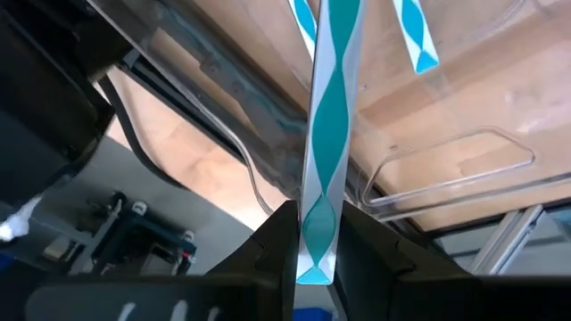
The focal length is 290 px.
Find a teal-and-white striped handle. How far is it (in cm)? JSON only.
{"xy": [316, 267], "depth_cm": 8.4}
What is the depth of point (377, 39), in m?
0.185
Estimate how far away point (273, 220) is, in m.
0.082
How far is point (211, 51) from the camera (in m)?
0.206
